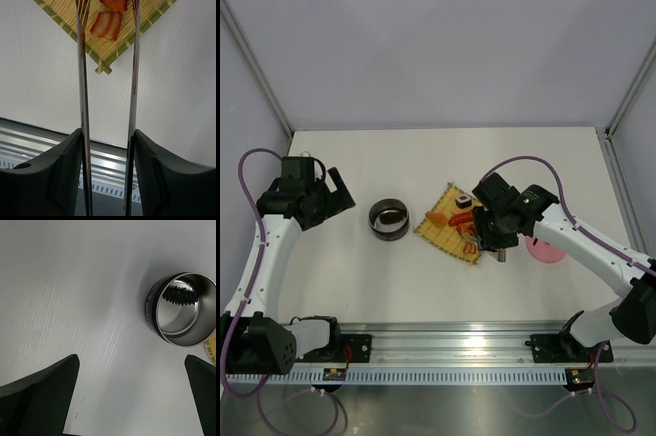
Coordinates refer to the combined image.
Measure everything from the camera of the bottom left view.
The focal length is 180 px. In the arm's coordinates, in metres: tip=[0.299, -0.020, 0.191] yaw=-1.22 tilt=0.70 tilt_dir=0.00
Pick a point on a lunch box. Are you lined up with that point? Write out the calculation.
Lunch box: pixel (188, 309)
Going straight down, the gripper lands at: (105, 324)
Gap right in the picture ≈ 0.153 m
Gap up in the picture ≈ 0.024 m
Picture right, in the arm's axes = (cos(yaw), sin(yaw)) = (cos(-1.22), sin(-1.22)) = (0.344, -0.939)
Picture up, in the arm's axes = (-sin(yaw), cos(yaw)) = (0.939, 0.344)
Move = gap right · picture right + gap up · picture up = 0.153 · (0.344, -0.939) + 0.024 · (0.939, 0.344) = (0.075, -0.135) m
Target = tip + move = (0.299, -0.020) + (0.075, -0.135) = (0.374, -0.155) m
Length of the move = √(0.075² + (-0.135)²) = 0.154 m
Lined up (within 0.02 m)? 0.154 ≥ 0.02, so no
